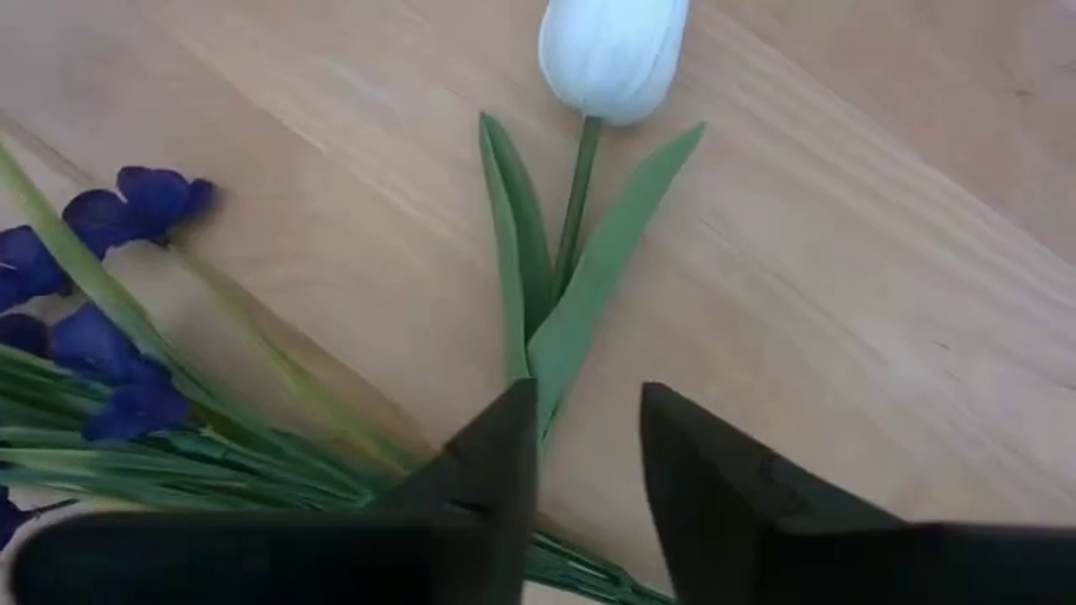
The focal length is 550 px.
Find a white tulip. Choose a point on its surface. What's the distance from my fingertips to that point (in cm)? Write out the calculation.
Where the fingertips would meet: pixel (594, 397), depth ≈ 10.9 cm
White tulip: pixel (614, 56), depth ≈ 12.5 cm
Forward = object depth - fingertip depth = 12.5 - 10.9 = 1.6 cm
Right of the fingertips ≈ 0.6 cm
Down from the fingertips ≈ -7.6 cm
Straight-line distance = √(forward² + right² + down²) = √(1.6² + 0.6² + (-7.6)²) = 7.8 cm
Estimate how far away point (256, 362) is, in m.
0.164
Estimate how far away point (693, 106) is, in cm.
14.6
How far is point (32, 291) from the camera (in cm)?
15.1
